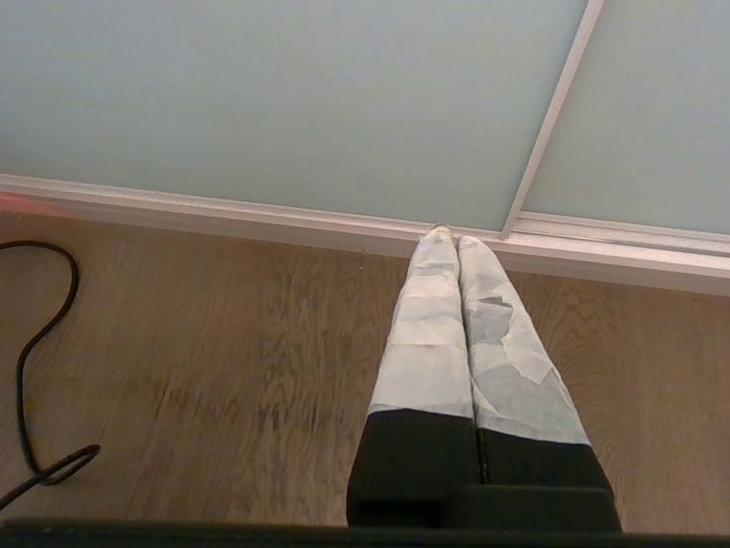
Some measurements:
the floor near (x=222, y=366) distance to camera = 75 cm.
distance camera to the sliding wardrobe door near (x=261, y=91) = 56 cm.
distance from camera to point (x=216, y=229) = 84 cm.
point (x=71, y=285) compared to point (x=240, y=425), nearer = Point (x=240, y=425).
